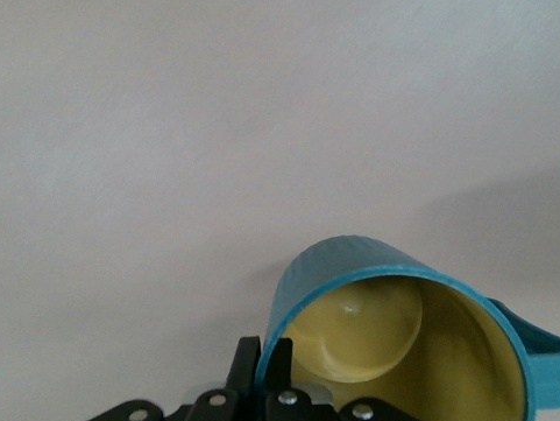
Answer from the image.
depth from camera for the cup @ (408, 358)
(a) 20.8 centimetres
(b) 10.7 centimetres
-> (a) 20.8 centimetres
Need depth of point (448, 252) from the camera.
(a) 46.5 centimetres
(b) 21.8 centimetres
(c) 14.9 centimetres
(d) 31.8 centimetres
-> (d) 31.8 centimetres
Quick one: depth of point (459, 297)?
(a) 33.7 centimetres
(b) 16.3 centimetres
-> (b) 16.3 centimetres
